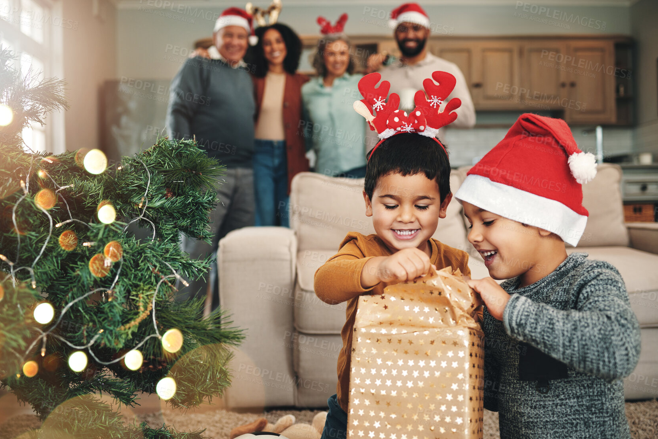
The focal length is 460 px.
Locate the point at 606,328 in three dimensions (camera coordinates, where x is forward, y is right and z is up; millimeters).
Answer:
(691, 418, -164)

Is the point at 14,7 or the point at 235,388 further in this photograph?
the point at 14,7

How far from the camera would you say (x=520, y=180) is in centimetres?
85

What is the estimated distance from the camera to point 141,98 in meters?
4.64

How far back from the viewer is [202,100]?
246 centimetres

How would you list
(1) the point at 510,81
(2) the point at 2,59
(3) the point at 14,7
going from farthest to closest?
1. (1) the point at 510,81
2. (3) the point at 14,7
3. (2) the point at 2,59

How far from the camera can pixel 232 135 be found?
2.45 metres

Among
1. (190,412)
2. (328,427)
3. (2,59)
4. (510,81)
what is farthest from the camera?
(510,81)

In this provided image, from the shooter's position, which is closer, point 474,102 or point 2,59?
point 2,59

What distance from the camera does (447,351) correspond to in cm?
70

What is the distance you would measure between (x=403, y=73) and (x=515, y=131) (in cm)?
178

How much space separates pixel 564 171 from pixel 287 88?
6.74 ft

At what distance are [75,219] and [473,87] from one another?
189 inches

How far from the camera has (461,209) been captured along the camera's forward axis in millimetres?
2116

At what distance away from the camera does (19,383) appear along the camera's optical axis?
2.28ft

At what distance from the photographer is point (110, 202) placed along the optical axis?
723 millimetres

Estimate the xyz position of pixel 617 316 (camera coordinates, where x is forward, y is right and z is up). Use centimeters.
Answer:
(70, 44, -15)

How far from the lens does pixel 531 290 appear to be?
2.88ft

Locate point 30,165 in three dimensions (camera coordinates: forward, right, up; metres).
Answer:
(0.68, -0.45, 0.08)

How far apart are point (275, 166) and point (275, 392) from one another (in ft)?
4.59

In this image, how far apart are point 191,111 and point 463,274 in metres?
1.90

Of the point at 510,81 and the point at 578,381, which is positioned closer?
the point at 578,381

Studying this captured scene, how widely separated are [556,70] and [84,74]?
4.77 m
